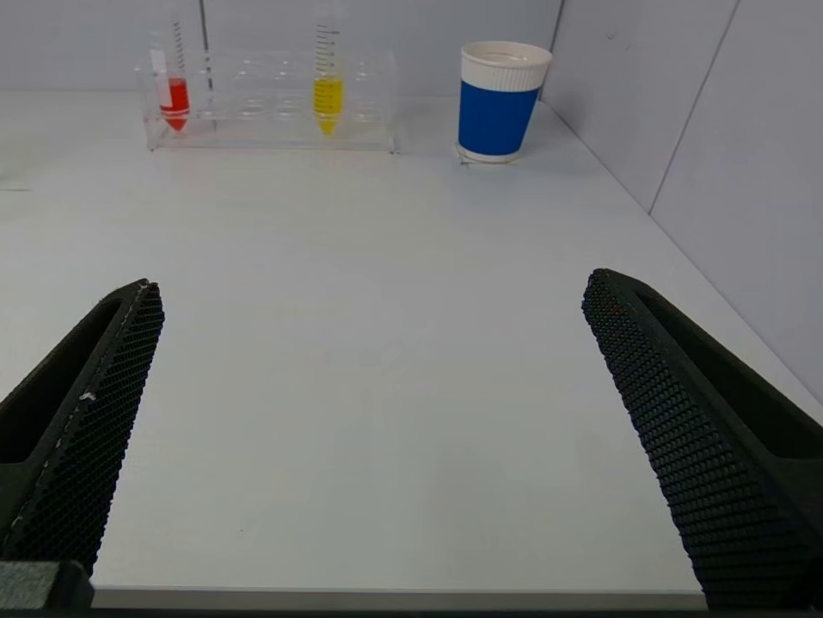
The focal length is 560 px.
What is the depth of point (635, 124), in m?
0.473
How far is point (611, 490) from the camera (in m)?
0.249
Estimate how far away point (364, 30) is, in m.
0.631
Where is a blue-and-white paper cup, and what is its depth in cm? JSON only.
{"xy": [503, 70], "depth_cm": 46.1}
